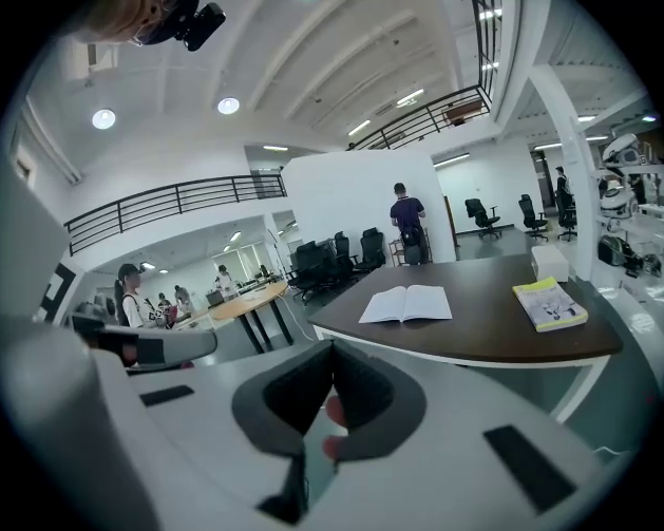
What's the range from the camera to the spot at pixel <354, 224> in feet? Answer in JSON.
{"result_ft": 11.6}
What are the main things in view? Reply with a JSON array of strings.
["gripper", "tables", "open book", "yellow book", "white box", "office chairs", "people", "railings", "ceiling lights"]
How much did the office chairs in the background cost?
The photo doesn't show what the chairs cost, so I can't tell.
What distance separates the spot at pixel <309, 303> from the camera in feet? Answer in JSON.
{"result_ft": 10.1}
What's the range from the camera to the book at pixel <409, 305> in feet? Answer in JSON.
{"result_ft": 2.0}
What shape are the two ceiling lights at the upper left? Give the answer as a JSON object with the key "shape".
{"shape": "round"}
